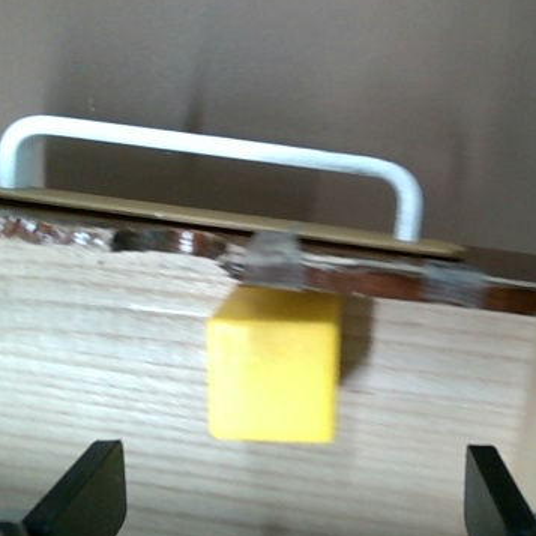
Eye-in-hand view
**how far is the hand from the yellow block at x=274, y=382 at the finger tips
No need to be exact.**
6 cm

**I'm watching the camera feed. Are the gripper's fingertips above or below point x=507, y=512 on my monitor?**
above

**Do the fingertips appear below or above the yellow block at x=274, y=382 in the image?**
below

